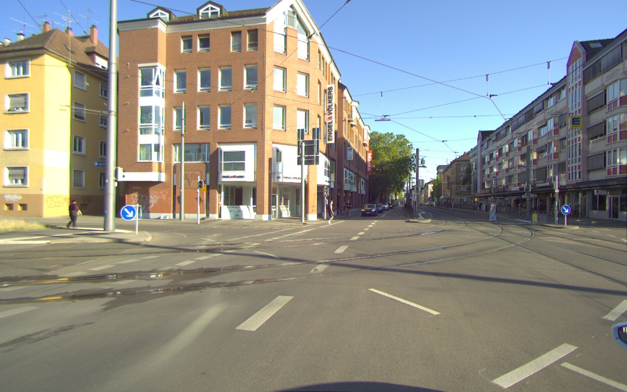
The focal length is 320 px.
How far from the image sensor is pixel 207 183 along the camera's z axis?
28.4m

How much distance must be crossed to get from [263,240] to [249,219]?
46.2 ft

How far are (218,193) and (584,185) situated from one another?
37299 millimetres

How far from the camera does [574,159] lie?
36498mm

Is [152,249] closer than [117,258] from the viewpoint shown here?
No

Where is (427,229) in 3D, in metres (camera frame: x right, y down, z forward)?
(6.05, 1.63, 17.39)

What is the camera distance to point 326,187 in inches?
1311

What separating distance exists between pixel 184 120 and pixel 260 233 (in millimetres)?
18406

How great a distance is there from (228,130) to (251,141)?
7.23 ft

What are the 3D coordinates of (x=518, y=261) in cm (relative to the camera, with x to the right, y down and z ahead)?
(525, 158, 833)

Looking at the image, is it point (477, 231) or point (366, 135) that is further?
point (366, 135)

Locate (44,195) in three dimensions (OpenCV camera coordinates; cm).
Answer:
(-2516, -29, 2983)

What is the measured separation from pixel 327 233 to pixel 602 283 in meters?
10.3

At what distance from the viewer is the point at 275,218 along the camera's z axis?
27609mm

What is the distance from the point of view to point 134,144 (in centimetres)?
2853

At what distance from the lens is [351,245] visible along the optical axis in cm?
1109

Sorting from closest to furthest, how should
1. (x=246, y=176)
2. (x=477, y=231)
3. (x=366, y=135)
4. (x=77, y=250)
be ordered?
(x=77, y=250), (x=477, y=231), (x=246, y=176), (x=366, y=135)

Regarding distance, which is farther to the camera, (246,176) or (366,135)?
(366,135)

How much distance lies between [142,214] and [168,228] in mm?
14327

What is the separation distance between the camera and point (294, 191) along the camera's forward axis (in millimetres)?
36577

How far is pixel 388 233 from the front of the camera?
15.3 meters

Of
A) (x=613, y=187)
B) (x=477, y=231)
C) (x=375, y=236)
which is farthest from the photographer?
(x=613, y=187)

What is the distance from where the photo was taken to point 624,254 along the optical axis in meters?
9.60
